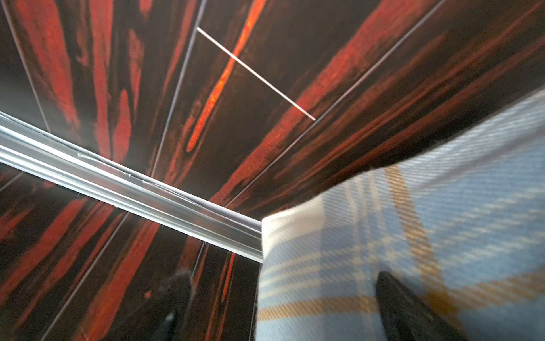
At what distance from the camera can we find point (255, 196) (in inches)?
10.97

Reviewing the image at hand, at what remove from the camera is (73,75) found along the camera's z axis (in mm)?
160

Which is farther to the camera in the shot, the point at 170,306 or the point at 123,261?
the point at 123,261

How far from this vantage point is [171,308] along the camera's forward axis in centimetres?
8.4

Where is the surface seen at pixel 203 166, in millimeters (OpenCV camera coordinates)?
(-92, -5, 240)

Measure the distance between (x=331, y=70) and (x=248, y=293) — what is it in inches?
12.29

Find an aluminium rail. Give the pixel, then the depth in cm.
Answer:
(118, 189), 24.7 cm

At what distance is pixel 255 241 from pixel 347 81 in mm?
265

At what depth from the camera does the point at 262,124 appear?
0.183 metres

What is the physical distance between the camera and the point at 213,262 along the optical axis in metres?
0.294

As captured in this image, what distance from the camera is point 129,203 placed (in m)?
0.255

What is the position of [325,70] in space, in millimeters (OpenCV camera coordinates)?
(36, -69, 140)

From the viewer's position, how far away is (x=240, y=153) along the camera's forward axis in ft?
0.709

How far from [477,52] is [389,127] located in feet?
0.219

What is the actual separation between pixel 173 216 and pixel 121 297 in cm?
9.8

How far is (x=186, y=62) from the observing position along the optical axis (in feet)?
0.474

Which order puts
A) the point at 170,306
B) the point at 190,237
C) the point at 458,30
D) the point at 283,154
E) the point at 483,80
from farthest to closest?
the point at 190,237 > the point at 283,154 > the point at 483,80 > the point at 458,30 > the point at 170,306

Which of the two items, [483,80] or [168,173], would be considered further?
[168,173]
